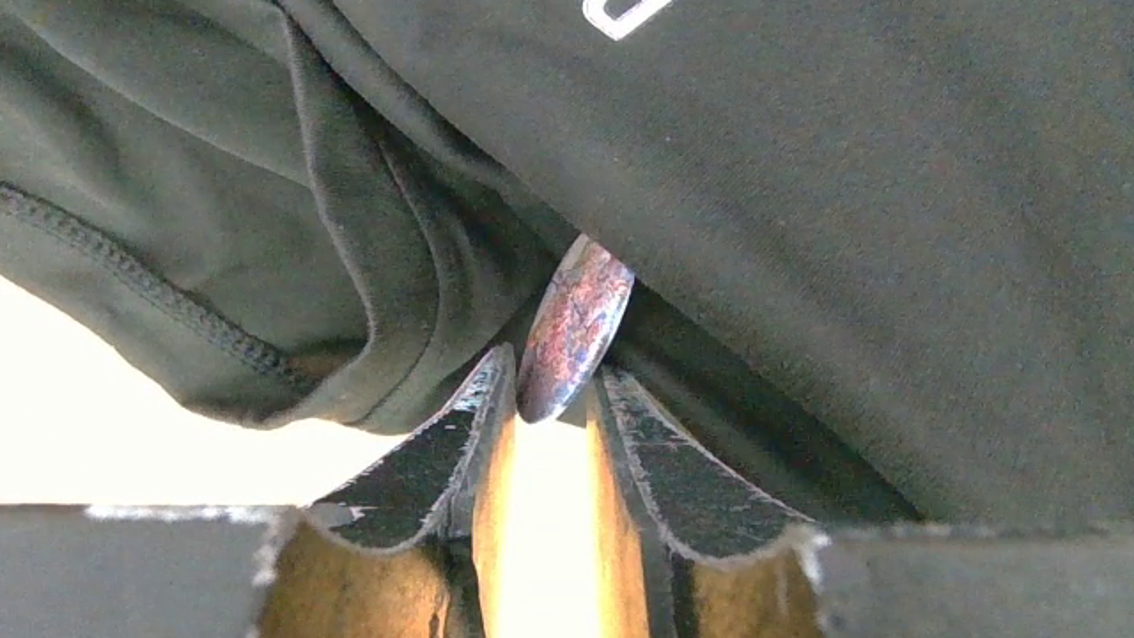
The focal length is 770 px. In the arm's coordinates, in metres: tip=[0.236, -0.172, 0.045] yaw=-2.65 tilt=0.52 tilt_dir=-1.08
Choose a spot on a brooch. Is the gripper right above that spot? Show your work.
Brooch: pixel (573, 323)
Where the gripper would land: (551, 306)
Error right in the picture ≈ 0.004 m
Error up in the picture ≈ 0.012 m (measured parallel to the ground, though from here the point appears below the landing spot)
Picture right, in the arm's axes = (cos(yaw), sin(yaw)) = (cos(-2.65), sin(-2.65)) = (-0.882, -0.472)
Picture up, in the arm's axes = (-sin(yaw), cos(yaw)) = (0.472, -0.882)
Move = error right * picture right + error up * picture up = 0.004 * (-0.882, -0.472) + 0.012 * (0.472, -0.882) = (0.002, -0.012) m
New position = tip + move = (0.236, -0.172) + (0.002, -0.012) = (0.238, -0.184) m
Length of the move = sqrt(0.002^2 + (-0.012)^2) = 0.012 m
Lined up (within 0.02 m)? 0.012 < 0.02, so yes
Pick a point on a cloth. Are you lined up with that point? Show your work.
Cloth: pixel (892, 199)
Where the gripper would land: (551, 306)
Error right in the picture ≈ 0.054 m
Error up in the picture ≈ 0.038 m
Picture right, in the arm's axes = (cos(yaw), sin(yaw)) = (cos(-2.65), sin(-2.65)) = (-0.882, -0.472)
Picture up, in the arm's axes = (-sin(yaw), cos(yaw)) = (0.472, -0.882)
Move = error right * picture right + error up * picture up = 0.054 * (-0.882, -0.472) + 0.038 * (0.472, -0.882) = (-0.030, -0.059) m
New position = tip + move = (0.236, -0.172) + (-0.030, -0.059) = (0.206, -0.231) m
Length of the move = sqrt((-0.030)^2 + (-0.059)^2) = 0.066 m
Lined up (within 0.02 m)? 0.066 >= 0.02, so no
